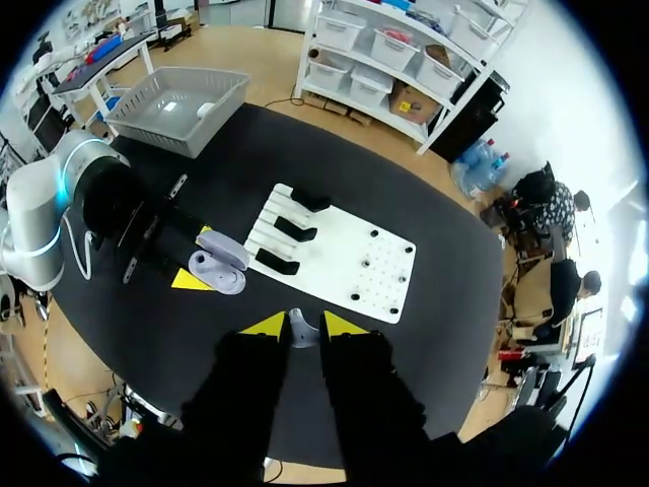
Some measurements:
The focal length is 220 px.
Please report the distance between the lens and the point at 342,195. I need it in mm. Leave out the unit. 405
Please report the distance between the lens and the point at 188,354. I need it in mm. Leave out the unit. 266
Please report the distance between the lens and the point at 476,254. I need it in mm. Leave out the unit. 435
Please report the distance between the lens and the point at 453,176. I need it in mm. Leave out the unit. 1565
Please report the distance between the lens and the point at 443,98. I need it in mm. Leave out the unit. 1019
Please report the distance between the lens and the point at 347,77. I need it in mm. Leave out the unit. 1331
